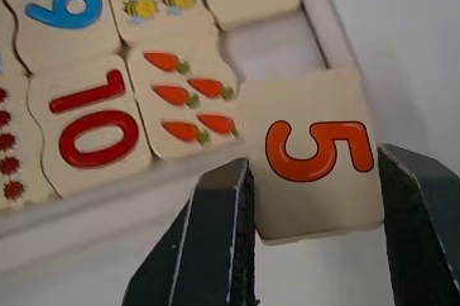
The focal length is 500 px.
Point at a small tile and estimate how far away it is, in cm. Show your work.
Position in the image: (185, 86)
Edges: (171, 38), (204, 149)
Apparent size = √((204 − 171)² + (149 − 38)²) = 116 px
Real size ≈ 3.5 cm
Depth = focal length × real size / apparent size = 500 × 3.5 / 116 = 15.1 cm
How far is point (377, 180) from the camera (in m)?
0.098
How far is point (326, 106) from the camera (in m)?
0.103
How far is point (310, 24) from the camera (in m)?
0.154
